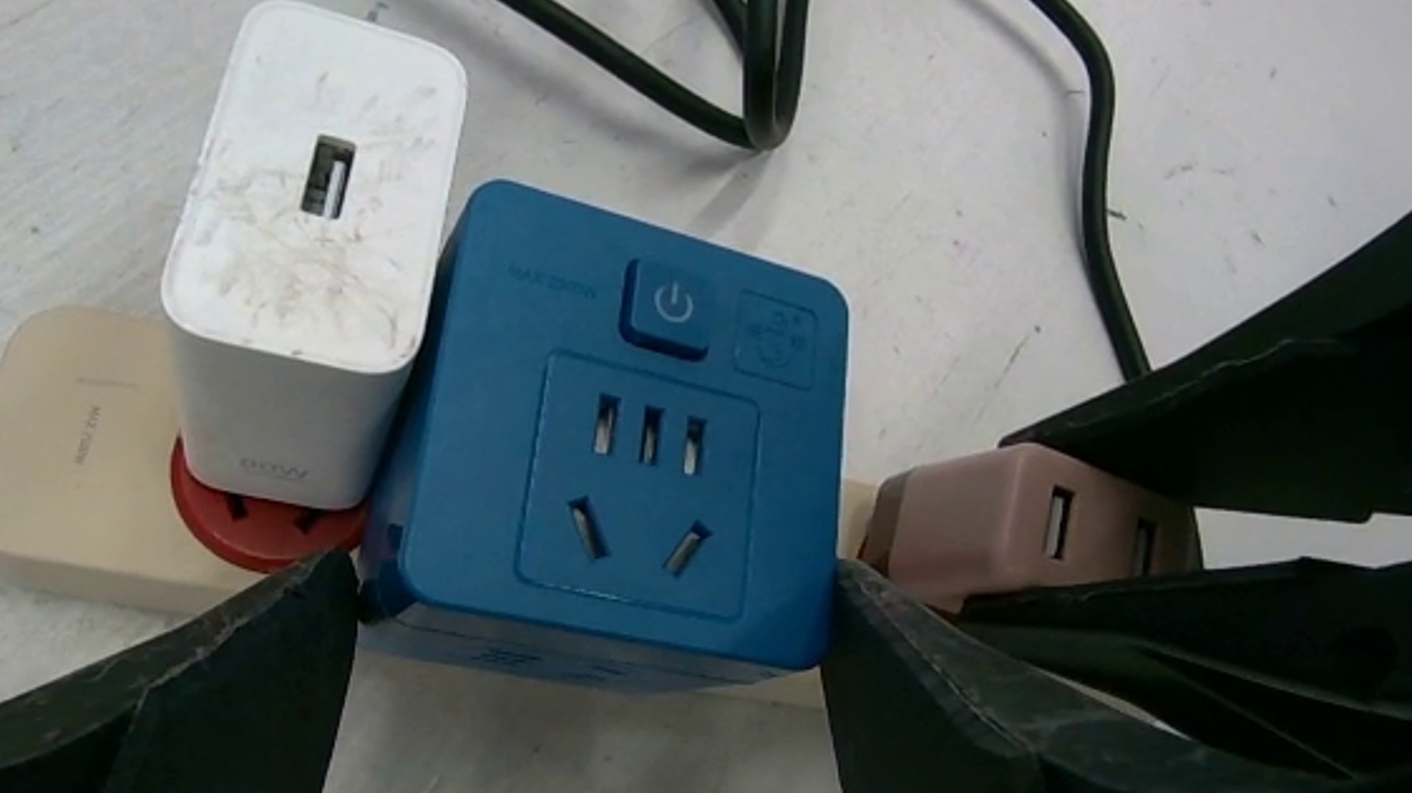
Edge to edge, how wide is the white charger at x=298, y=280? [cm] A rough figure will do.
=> 3 cm
